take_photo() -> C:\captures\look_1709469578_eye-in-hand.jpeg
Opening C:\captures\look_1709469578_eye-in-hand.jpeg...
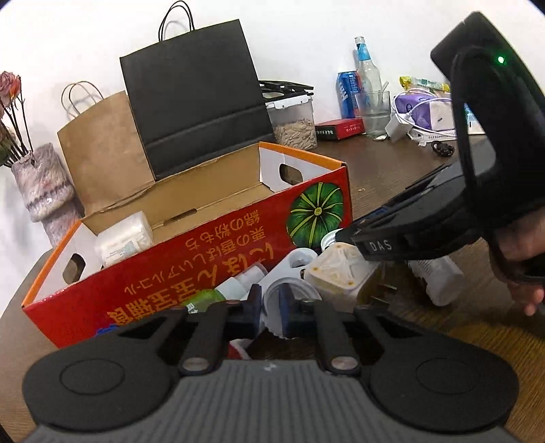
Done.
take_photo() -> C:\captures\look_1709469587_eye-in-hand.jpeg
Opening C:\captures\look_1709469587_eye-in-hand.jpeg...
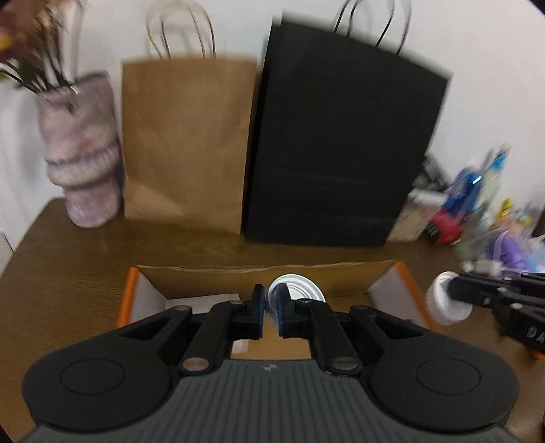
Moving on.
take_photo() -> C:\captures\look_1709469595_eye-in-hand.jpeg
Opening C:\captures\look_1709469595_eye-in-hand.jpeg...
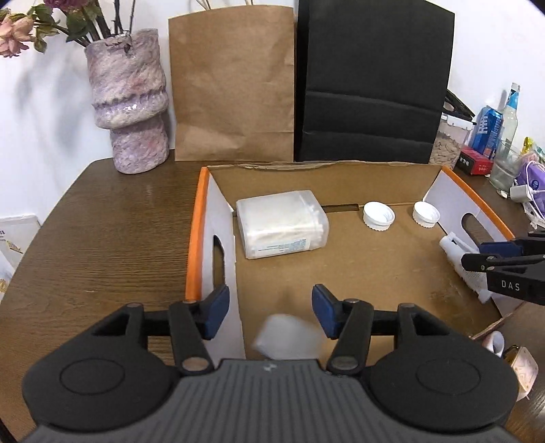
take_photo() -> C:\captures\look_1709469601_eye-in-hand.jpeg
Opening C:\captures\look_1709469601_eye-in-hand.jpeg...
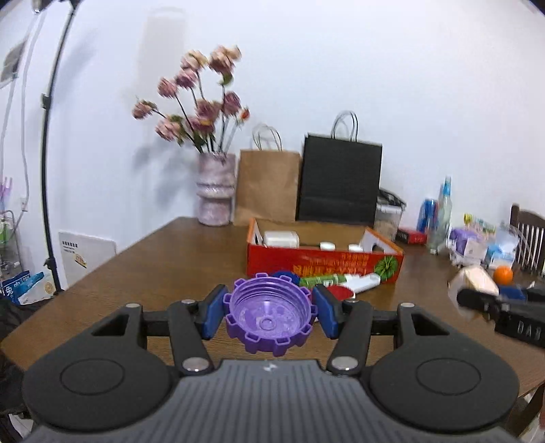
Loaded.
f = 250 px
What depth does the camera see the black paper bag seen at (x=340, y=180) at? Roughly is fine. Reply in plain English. 786 mm or so.
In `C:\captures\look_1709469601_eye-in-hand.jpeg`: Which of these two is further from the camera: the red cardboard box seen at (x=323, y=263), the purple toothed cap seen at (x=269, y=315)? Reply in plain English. I think the red cardboard box.
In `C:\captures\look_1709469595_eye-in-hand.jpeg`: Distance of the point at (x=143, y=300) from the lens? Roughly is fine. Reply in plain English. 219 mm or so.
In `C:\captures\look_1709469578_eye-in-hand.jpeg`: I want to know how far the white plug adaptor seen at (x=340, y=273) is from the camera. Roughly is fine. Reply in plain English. I'd say 158 mm.
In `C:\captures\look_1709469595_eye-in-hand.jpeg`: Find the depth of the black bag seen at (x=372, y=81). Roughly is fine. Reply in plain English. The camera is 322 mm from the black bag seen at (x=372, y=81).
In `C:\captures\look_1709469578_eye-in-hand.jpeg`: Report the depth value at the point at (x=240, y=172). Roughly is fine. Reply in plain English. Roughly 409 mm.
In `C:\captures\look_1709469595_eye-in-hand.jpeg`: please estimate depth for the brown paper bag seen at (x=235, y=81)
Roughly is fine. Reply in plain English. 351 mm or so.
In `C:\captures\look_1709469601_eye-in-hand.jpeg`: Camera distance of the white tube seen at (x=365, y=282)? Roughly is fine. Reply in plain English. About 462 mm.
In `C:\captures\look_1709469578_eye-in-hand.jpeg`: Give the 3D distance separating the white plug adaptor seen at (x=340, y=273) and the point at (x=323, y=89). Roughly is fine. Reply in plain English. approx 614 mm
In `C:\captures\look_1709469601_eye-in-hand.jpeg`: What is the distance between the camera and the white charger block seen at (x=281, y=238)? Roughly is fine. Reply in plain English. I'd estimate 643 mm.
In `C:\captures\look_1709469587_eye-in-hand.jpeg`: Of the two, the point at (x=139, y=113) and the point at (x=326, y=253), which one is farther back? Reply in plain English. It's the point at (x=326, y=253).
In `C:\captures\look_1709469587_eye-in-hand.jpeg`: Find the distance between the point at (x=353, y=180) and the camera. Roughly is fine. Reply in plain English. 355 mm.
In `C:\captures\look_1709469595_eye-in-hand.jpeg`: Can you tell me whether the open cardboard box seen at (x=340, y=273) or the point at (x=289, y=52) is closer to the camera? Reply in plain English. I'd say the open cardboard box seen at (x=340, y=273).
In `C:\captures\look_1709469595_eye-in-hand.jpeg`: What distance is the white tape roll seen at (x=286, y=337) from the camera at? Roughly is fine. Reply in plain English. 193 mm or so.
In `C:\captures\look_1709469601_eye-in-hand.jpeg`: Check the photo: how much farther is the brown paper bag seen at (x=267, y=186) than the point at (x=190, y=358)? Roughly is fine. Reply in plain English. It's 786 mm farther away.
